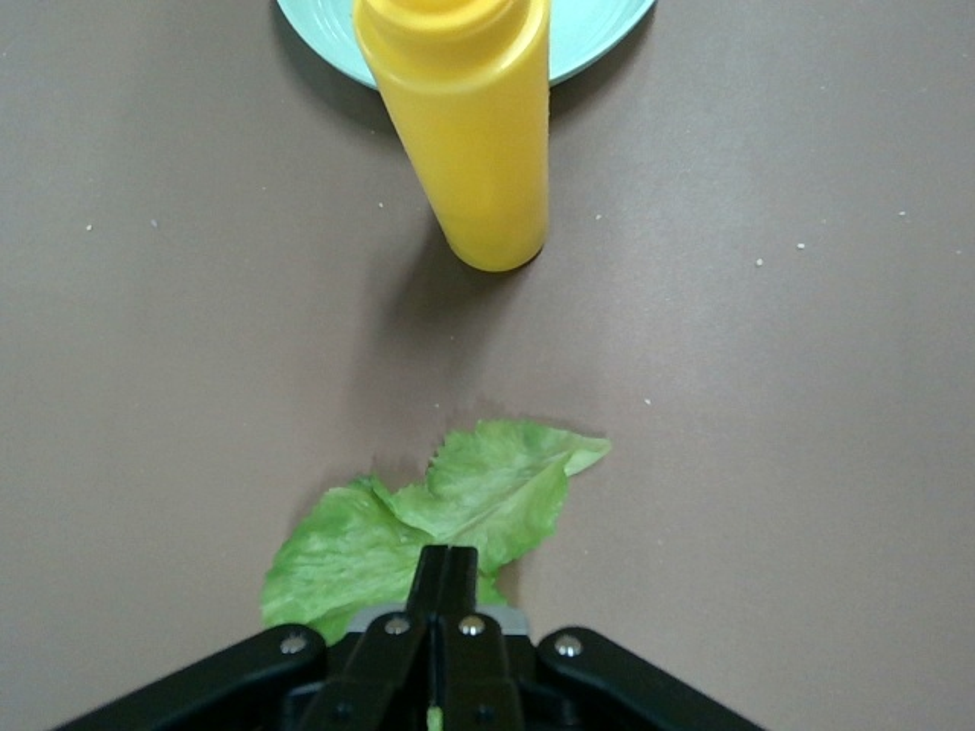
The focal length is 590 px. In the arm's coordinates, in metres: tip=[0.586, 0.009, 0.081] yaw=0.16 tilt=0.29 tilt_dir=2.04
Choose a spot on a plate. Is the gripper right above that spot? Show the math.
Plate: pixel (587, 26)
Going straight down, the gripper lands at: (483, 542)
Error right in the image ≈ 0.054 m
Error up in the image ≈ 0.238 m
Image right, in the arm's axes = (cos(yaw), sin(yaw)) = (cos(0.16), sin(0.16)) = (0.987, 0.159)
Image up, in the arm's axes = (-sin(yaw), cos(yaw)) = (-0.159, 0.987)
Move = error right × image right + error up × image up = 0.054 × (0.987, 0.159) + 0.238 × (-0.159, 0.987) = (0.015, 0.243) m
Goal = tip + move = (0.586, 0.009) + (0.015, 0.243) = (0.601, 0.252) m
Length of the move = √(0.015² + 0.243²) = 0.243 m
Lined up (within 0.02 m)? 0.243 ≥ 0.02, so no
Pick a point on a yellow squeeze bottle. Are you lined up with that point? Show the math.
Yellow squeeze bottle: pixel (459, 67)
Going straight down, the gripper lands at: (483, 542)
Error right in the image ≈ 0.011 m (measured in the arm's xy plane; from this camera angle, the point appears left of the landing spot)
Error up in the image ≈ 0.117 m
Image right, in the arm's axes = (cos(yaw), sin(yaw)) = (cos(0.16), sin(0.16)) = (0.987, 0.159)
Image up, in the arm's axes = (-sin(yaw), cos(yaw)) = (-0.159, 0.987)
Move = error right × image right + error up × image up = 0.011 × (0.987, 0.159) + 0.117 × (-0.159, 0.987) = (-0.008, 0.117) m
Goal = tip + move = (0.586, 0.009) + (-0.008, 0.117) = (0.578, 0.126) m
Length of the move = √((-0.008)² + 0.117²) = 0.117 m
Lined up (within 0.02 m)? 0.117 ≥ 0.02, so no
